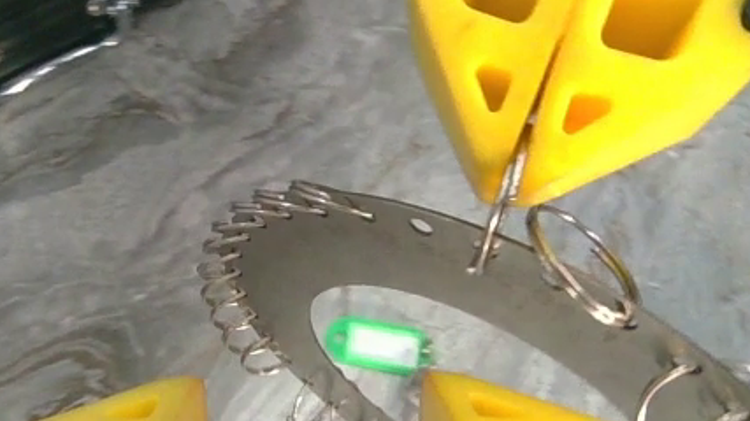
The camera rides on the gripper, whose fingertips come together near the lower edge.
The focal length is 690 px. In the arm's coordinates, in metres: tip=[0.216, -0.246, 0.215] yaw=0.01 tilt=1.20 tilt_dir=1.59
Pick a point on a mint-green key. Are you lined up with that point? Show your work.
Mint-green key: pixel (375, 344)
Spot straight below the gripper: below the picture
Offset right in the picture ≈ 0.023 m
Offset up in the picture ≈ 0.112 m
Picture right, in the arm's axes = (cos(yaw), sin(yaw)) = (cos(0.01), sin(0.01)) = (1.000, 0.010)
Picture up, in the arm's axes = (-sin(yaw), cos(yaw)) = (-0.010, 1.000)
Move = offset right * picture right + offset up * picture up = 0.023 * (1.000, 0.010) + 0.112 * (-0.010, 1.000) = (0.022, 0.112) m
Goal = tip + move = (0.216, -0.246) + (0.022, 0.112) = (0.238, -0.134) m
Distance to move = sqrt(0.022^2 + 0.112^2) = 0.114 m
Lined up (within 0.02 m)? 0.114 >= 0.02, so no
